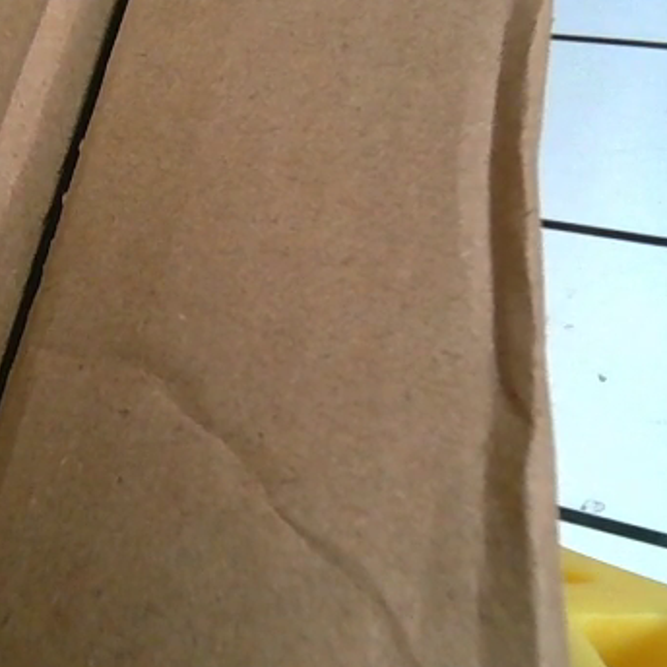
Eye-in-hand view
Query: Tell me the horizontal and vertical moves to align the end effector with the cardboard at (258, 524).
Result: 0.1 centimeters to the right and 3.2 centimeters up
